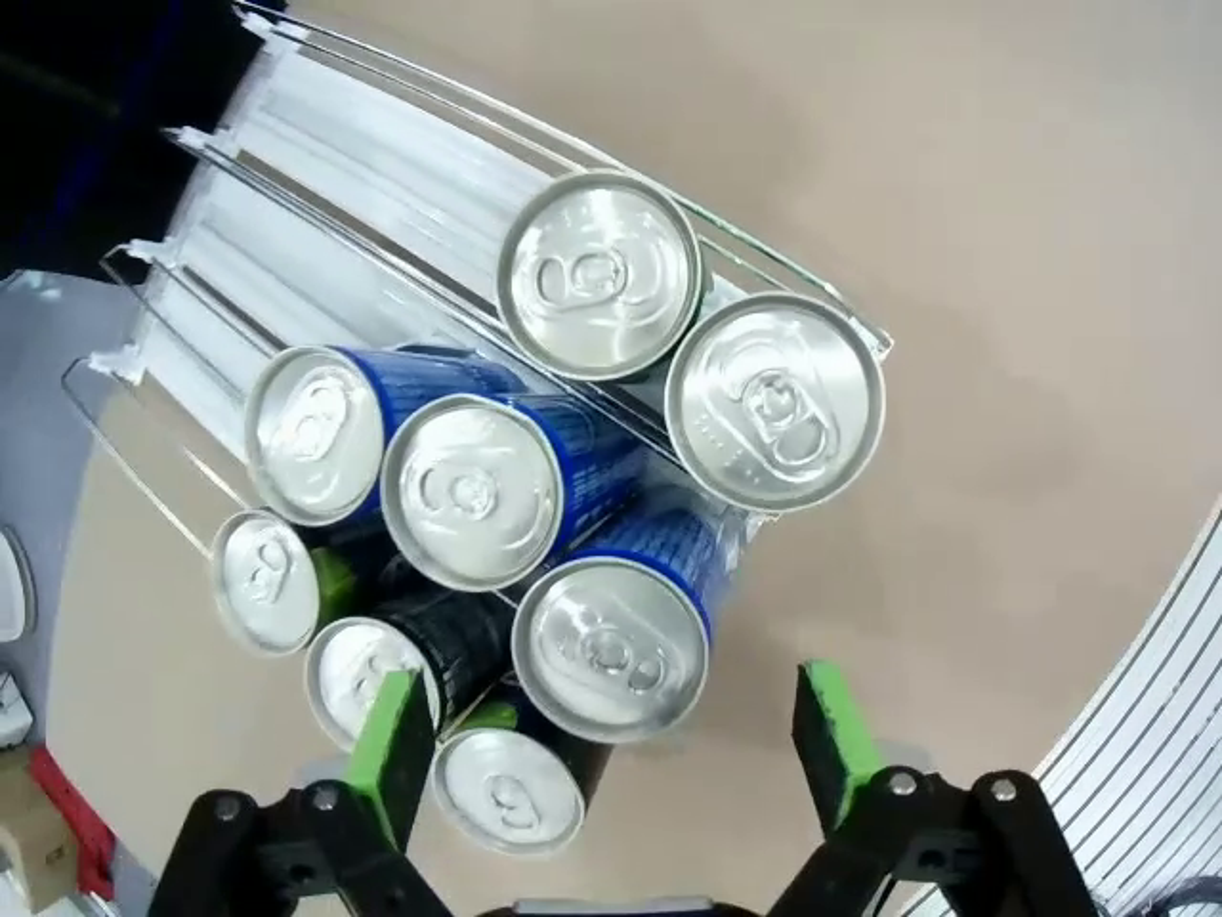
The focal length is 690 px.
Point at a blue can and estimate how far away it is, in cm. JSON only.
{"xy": [499, 478], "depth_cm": 17.4}
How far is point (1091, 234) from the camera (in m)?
0.25
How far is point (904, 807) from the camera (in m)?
0.09
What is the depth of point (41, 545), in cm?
158.9
